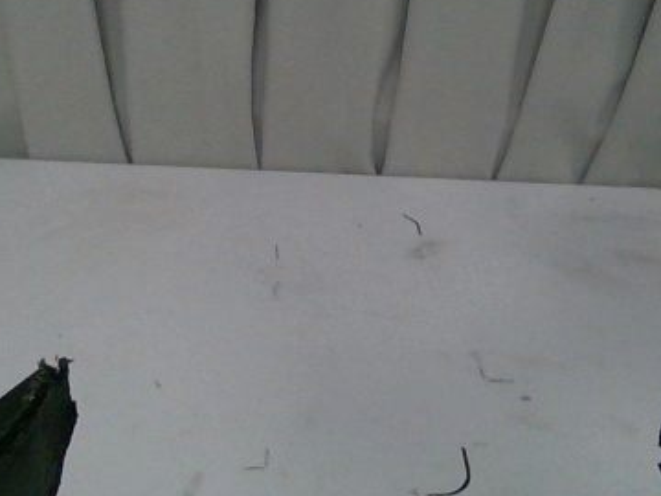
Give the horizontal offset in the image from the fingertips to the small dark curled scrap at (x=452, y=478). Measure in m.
right by 0.08 m
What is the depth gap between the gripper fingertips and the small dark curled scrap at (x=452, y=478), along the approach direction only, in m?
0.20 m
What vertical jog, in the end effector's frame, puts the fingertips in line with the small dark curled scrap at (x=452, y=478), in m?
down by 0.26 m
